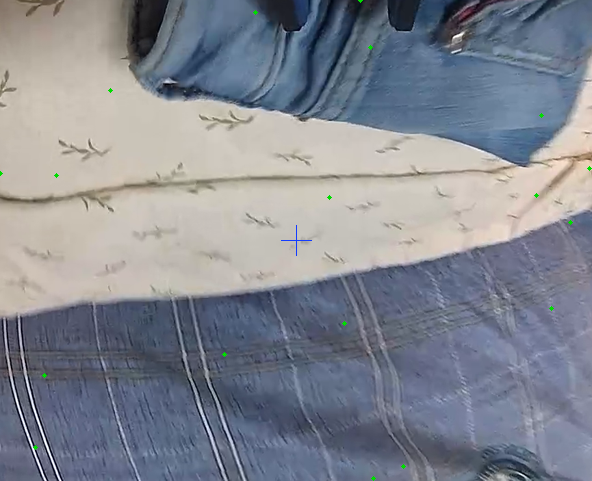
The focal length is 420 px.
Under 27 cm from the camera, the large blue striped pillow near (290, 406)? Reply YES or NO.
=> NO
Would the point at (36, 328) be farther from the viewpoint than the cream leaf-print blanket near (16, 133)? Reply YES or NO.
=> YES
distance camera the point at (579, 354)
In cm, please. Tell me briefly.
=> 41.9 cm.
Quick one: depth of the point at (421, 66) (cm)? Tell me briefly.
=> About 12.7 cm.
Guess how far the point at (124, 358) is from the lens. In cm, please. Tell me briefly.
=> Looks like 31.2 cm.
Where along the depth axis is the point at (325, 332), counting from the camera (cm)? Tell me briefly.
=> I'd say 36.2 cm.
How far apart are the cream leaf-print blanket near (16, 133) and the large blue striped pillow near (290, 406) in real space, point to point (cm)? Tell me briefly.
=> 28.3 cm or so.
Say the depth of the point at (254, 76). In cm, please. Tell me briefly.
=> Depth: 11.2 cm.
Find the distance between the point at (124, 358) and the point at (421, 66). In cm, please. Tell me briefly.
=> Just about 30.2 cm.
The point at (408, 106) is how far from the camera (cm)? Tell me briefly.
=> The depth is 13.7 cm.
